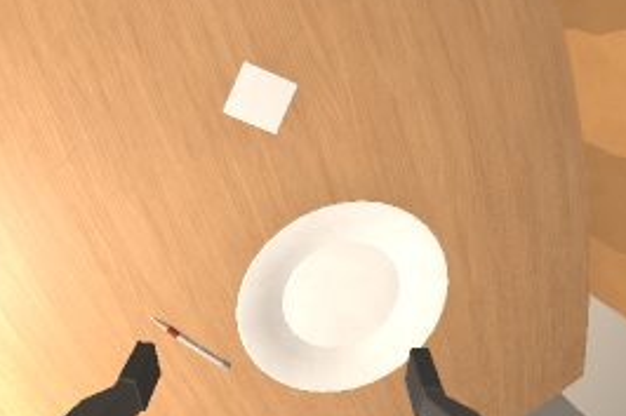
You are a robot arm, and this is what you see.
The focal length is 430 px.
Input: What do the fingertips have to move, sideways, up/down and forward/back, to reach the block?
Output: 1.2 inches left, 2.8 inches up and 8.7 inches forward in the gripper frame.
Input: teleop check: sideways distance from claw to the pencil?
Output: Something like 4.1 inches left.
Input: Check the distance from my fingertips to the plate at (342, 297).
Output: I estimate 11.1 inches.
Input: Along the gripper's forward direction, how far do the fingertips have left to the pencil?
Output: Estimated 8.2 inches.
